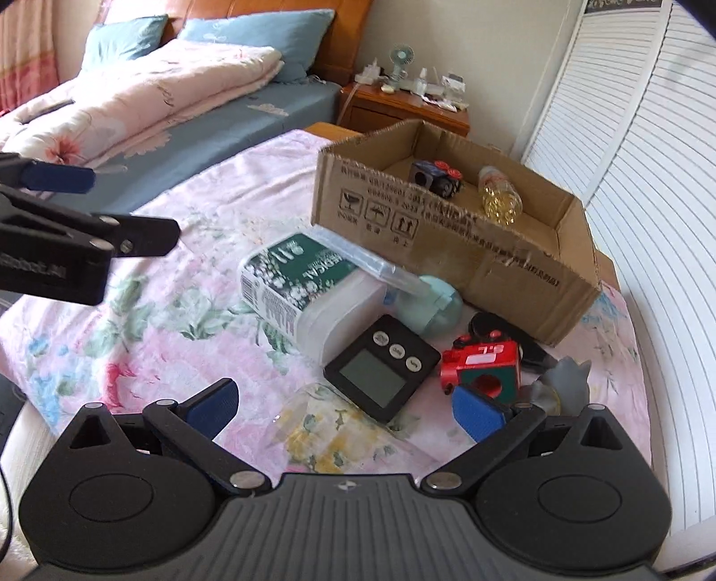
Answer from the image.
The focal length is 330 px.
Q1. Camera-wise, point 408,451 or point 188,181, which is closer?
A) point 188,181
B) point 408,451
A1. B) point 408,451

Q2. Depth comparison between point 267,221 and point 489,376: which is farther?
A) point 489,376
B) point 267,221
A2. B) point 267,221

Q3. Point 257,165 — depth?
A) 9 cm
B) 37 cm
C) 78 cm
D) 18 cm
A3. B) 37 cm

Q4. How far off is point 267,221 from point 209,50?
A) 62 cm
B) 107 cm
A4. B) 107 cm

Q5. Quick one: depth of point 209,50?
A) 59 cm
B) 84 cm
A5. B) 84 cm

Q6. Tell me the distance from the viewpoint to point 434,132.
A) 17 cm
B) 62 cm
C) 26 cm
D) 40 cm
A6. D) 40 cm

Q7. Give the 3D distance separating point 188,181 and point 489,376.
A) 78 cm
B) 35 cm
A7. B) 35 cm

